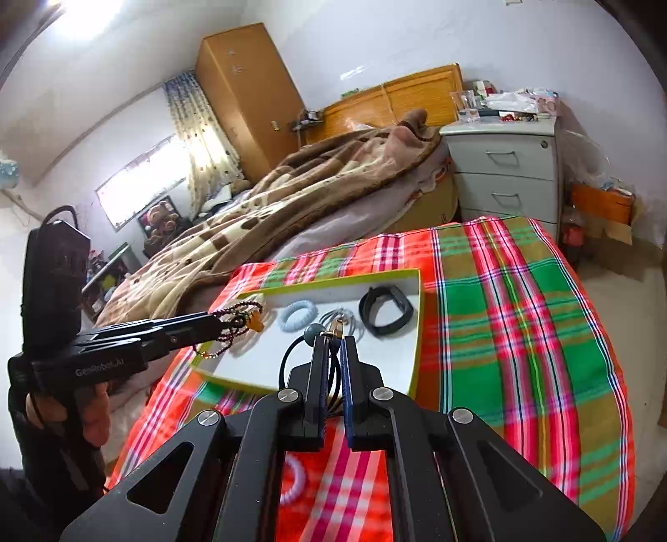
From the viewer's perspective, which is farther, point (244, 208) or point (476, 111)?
point (244, 208)

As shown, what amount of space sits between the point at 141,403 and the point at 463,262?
2.546 feet

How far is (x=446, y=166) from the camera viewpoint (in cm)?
82.6

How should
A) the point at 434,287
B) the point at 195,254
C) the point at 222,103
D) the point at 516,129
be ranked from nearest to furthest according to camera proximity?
the point at 434,287, the point at 516,129, the point at 195,254, the point at 222,103

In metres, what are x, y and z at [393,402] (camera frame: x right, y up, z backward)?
(0.019, -0.038, -0.073)

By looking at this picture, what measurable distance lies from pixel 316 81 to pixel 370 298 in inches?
80.80

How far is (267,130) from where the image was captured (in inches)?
70.93

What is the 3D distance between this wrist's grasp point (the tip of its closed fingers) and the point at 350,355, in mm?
28

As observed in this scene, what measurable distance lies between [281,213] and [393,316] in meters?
0.512

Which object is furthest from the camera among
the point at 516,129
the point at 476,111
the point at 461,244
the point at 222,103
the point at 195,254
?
the point at 222,103

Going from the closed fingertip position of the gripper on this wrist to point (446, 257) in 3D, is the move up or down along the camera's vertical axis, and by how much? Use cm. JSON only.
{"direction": "up", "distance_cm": 6.6}

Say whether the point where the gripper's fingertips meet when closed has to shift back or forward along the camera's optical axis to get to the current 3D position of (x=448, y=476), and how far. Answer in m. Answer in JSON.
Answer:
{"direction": "back", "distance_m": 0.077}

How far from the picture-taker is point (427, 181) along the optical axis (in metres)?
0.798

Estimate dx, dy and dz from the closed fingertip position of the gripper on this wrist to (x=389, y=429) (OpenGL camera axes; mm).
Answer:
(16, -7, 64)

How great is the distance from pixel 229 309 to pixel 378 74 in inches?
65.57

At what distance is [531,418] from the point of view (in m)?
0.127

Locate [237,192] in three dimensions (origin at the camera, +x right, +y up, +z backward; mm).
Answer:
(-935, 865, -2331)

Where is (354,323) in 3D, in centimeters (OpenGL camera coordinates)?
(2.6, -4.9, -28.7)

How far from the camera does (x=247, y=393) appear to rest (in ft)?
0.866

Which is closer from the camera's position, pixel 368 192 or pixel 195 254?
pixel 368 192

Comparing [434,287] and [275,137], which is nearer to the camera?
[434,287]

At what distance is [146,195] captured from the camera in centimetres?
205.1

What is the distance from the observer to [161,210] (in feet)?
6.511

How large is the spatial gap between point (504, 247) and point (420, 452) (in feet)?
1.032

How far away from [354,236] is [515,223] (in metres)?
0.436

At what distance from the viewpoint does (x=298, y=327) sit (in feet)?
1.035

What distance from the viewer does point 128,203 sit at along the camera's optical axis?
1.945m
